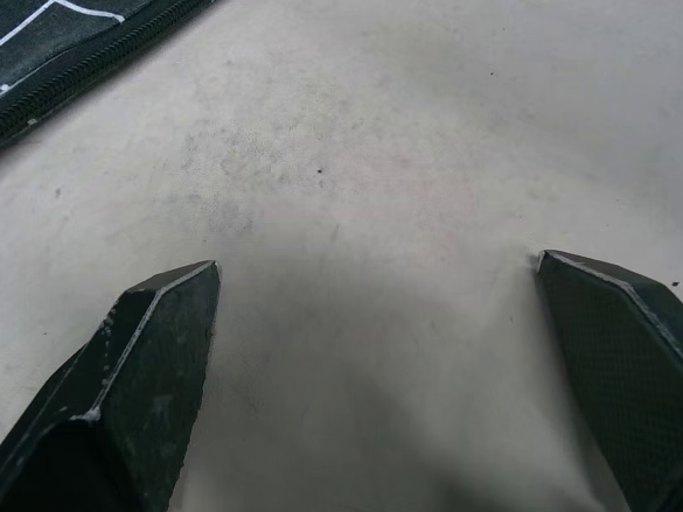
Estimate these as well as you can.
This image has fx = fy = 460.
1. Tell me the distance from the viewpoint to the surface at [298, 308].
Around 103 mm.
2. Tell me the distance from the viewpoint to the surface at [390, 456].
Around 86 mm.
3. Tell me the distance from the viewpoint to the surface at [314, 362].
Around 96 mm.
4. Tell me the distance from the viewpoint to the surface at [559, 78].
Around 129 mm.
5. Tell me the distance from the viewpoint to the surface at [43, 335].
Around 99 mm.
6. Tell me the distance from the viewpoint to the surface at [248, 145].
Around 126 mm.
